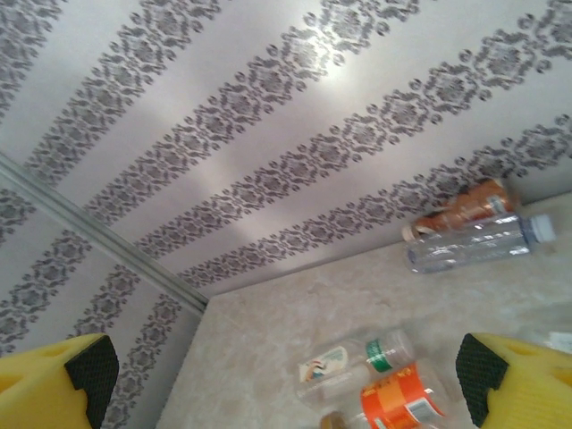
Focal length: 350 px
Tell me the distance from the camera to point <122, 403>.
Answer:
74.3 cm
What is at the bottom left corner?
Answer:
It is a yellow gripper finger with a dark pad.
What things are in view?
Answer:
Several plastic bottles lie on a pale surface beside patterned walls, with two yellow and black gripper fingers at the bottom.
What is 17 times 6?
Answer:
17 times 6 is 102.
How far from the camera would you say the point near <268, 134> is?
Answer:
52.5 cm
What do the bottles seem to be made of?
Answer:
Clear plastic
